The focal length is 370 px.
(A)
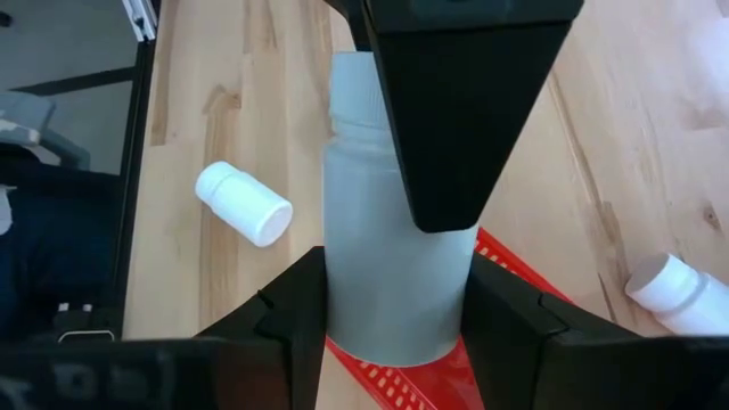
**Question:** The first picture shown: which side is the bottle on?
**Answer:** Right.

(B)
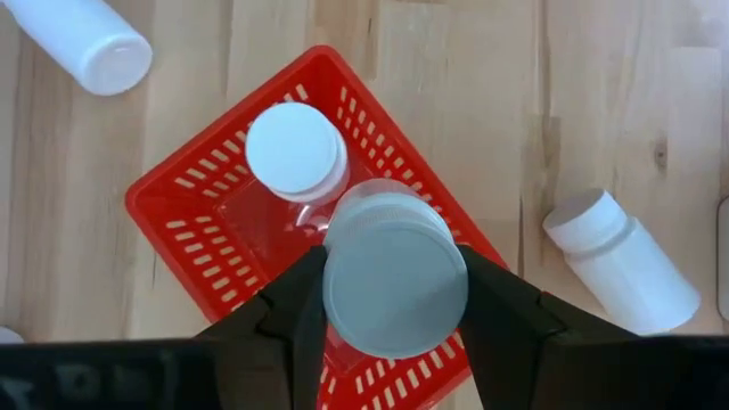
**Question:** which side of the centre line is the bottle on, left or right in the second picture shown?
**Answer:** Right.

